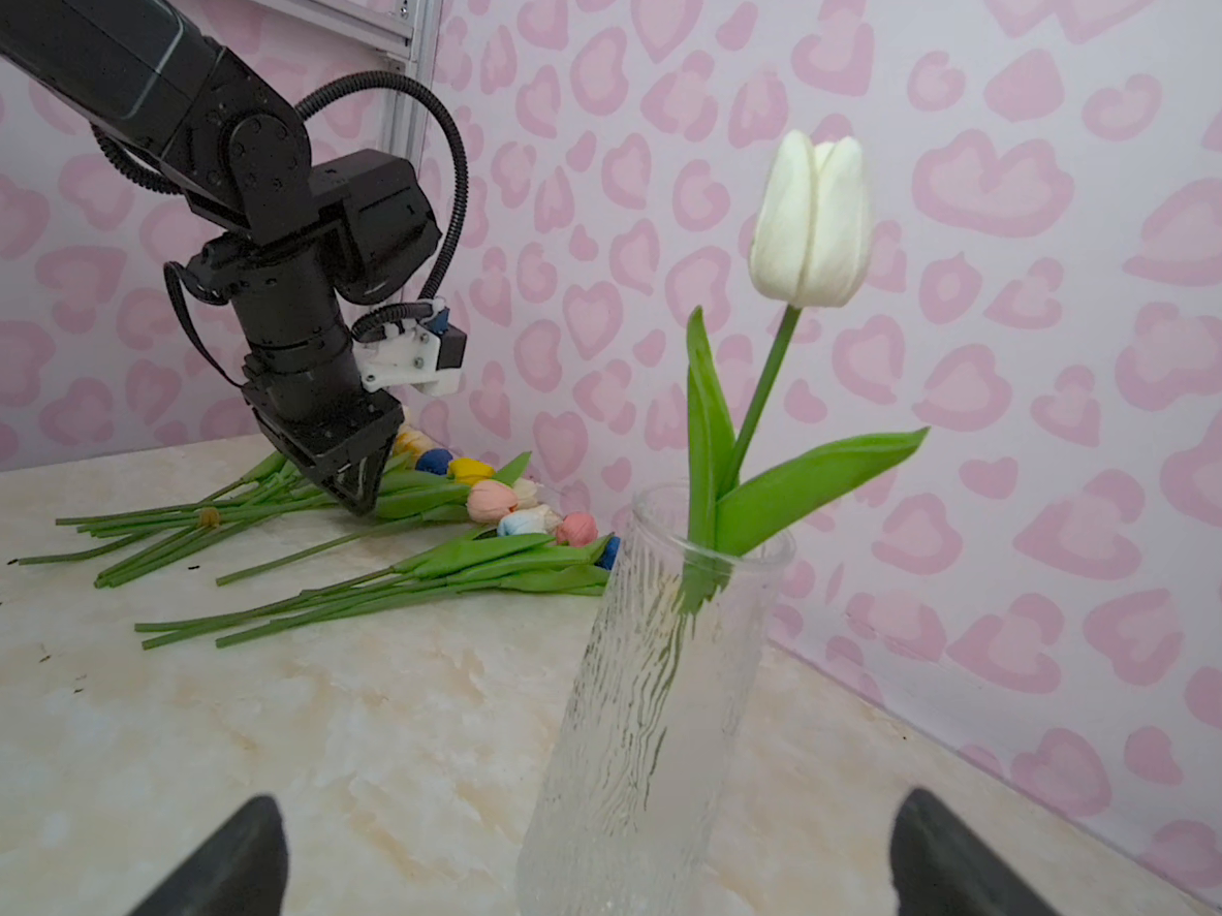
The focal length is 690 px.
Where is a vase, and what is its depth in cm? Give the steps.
Position in the image: (615, 844)
Endpoints: (564, 713), (729, 761)
Size in the image = √((729 - 564)² + (761 - 713)²) = 172 px
Physical size ≈ 7.1 cm
Distance from the camera = focal length · physical size / size in the image = 690 · 7.1 / 172 = 28.5 cm
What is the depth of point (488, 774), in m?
0.396
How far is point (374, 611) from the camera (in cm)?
50.0
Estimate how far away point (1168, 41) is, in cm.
43.2
